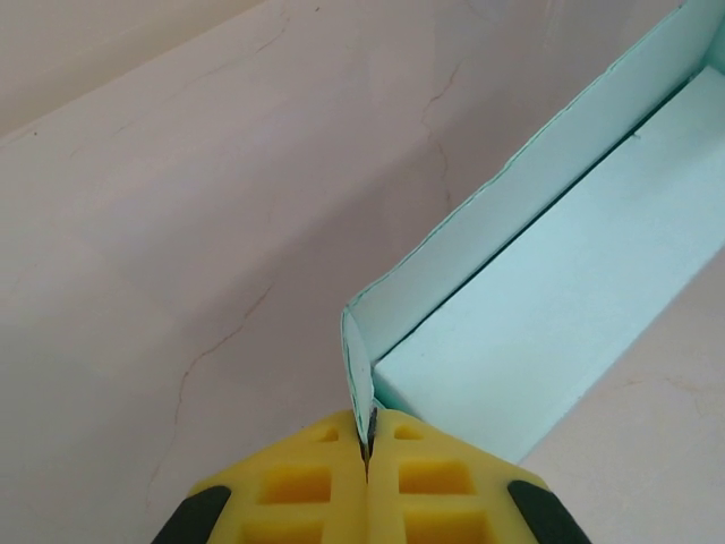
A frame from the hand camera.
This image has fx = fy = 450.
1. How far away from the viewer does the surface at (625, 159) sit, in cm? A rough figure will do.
about 14 cm
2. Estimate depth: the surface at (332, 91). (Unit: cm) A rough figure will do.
about 35 cm
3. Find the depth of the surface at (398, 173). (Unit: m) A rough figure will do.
about 0.30 m
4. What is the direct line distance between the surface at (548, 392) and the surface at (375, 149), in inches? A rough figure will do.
about 9 in
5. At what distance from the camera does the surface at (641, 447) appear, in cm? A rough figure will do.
about 20 cm
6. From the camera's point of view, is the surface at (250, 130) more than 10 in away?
yes
